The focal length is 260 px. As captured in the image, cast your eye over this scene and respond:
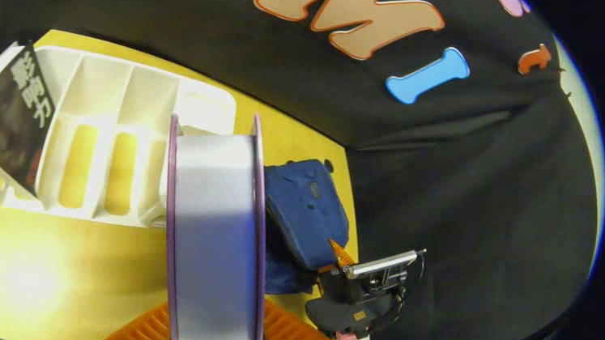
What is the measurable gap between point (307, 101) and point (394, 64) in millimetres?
301

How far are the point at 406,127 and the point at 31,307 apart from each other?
3.904 feet

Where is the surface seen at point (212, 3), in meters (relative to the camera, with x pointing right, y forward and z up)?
(-0.136, 0.389, 0.375)

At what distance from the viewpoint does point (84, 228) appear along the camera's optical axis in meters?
0.303

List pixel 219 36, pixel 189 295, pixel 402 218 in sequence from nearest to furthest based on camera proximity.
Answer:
1. pixel 189 295
2. pixel 219 36
3. pixel 402 218

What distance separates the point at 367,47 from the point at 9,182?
0.737 metres

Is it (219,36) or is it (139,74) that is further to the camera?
(219,36)

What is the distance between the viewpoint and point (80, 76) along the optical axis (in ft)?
0.873

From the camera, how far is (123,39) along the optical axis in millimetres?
436

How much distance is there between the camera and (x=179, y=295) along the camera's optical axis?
79mm

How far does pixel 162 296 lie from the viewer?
36.2cm

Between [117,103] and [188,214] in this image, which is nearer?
[188,214]

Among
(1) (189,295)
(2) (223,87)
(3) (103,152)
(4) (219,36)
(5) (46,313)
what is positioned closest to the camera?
(1) (189,295)

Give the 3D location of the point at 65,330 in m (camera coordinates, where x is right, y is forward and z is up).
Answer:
(-0.352, 0.201, -0.294)

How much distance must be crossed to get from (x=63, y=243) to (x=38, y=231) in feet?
0.166

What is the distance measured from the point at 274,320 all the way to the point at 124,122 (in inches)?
19.44

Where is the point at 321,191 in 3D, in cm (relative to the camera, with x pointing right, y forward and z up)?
(5.3, 68.9, -6.3)

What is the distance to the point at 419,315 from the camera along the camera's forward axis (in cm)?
104.5

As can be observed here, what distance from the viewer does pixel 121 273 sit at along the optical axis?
0.325 metres

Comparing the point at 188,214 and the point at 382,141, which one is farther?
the point at 382,141

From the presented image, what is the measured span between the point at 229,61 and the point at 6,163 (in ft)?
1.780

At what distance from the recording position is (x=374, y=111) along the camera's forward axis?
837mm

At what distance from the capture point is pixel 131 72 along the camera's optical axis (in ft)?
1.006
